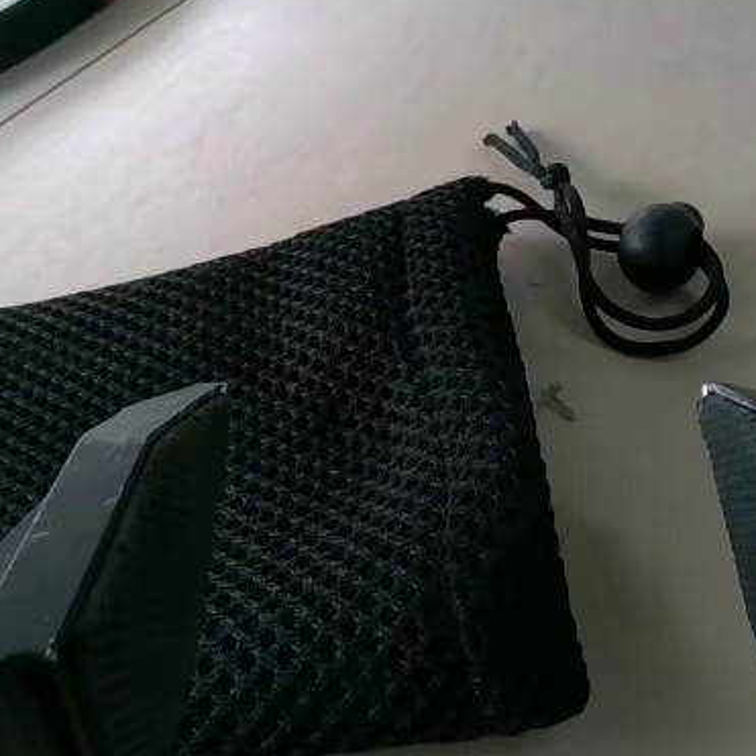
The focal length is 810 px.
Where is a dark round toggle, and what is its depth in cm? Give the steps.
Location: (661, 251)
Opposite edges: (657, 292), (663, 205)
Size in pixels = √((663 - 657)² + (292 - 205)²) = 87 px
Actual size ≈ 1.7 cm
Distance from the camera = focal length · actual size / size in pixels = 810 · 1.7 / 87 = 15.8 cm
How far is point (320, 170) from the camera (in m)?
0.213
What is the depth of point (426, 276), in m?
0.155
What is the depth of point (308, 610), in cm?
11.7
